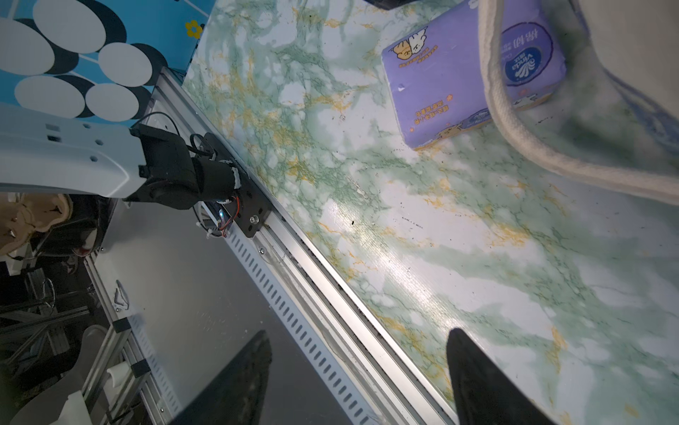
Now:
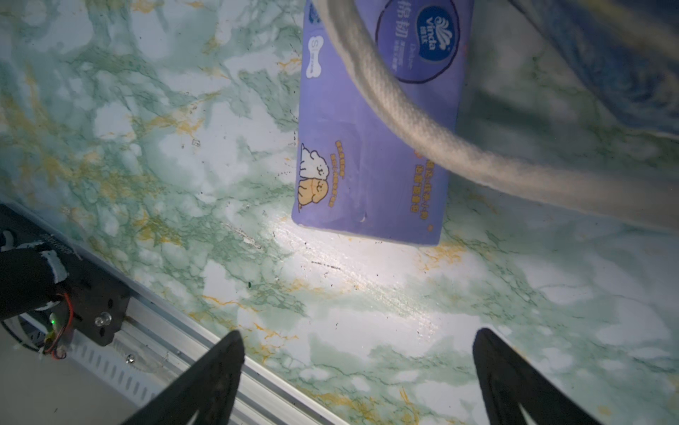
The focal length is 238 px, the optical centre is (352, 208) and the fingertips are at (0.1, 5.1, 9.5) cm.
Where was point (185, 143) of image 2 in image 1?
[335, 116]
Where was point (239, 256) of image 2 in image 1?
[351, 201]
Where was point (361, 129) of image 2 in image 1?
[460, 122]
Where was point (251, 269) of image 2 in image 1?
[357, 212]
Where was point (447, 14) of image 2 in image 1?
[539, 53]
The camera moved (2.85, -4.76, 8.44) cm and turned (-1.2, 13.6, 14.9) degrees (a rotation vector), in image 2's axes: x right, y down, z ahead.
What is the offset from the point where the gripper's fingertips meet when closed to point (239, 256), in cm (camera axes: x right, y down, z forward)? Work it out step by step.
Match in image 1: (351, 201)
Lens distortion: small
Without the rotation = (351, 201) rotated by (1.2, -13.6, -14.9) degrees = (291, 204)
Shift in x = 291 − 239 = 52 px
Pixels from centre = 291 − 352 = -61 px
Depth = (focal length × move right − pixels from centre × move ahead) ÷ shift = (238 × 2.85 − (-61) × 8.44) ÷ 52 = (678.3 − (-514.84)) ÷ 52 = 1193.14 ÷ 52 = 22.9 cm
Right of the camera ≈ -11.0 cm
Down from the camera ≈ 4.3 cm
From the fingertips = (right, down, depth) − fingertips = (-11.0, 4.3, 22.9) − (0.1, 5.1, 9.5) = (-11.1, -0.8, 13.4) cm
Is that point where the fingertips would close? no
